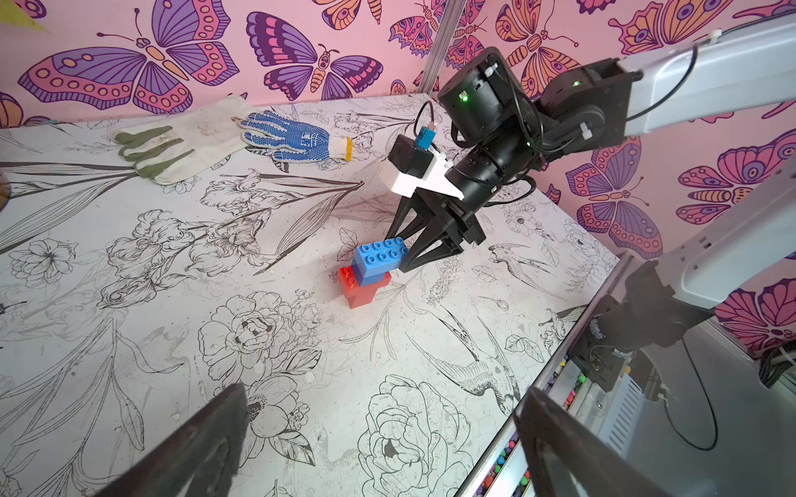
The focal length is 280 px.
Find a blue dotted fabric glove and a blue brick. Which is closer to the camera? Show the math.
Blue dotted fabric glove: at (299, 142), depth ≈ 57.1 cm
Blue brick: at (377, 257), depth ≈ 33.1 cm
Compare the depths: 33.1 < 57.1
Answer: blue brick
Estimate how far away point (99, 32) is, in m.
0.42
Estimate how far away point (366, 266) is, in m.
0.32
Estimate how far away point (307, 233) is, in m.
0.44
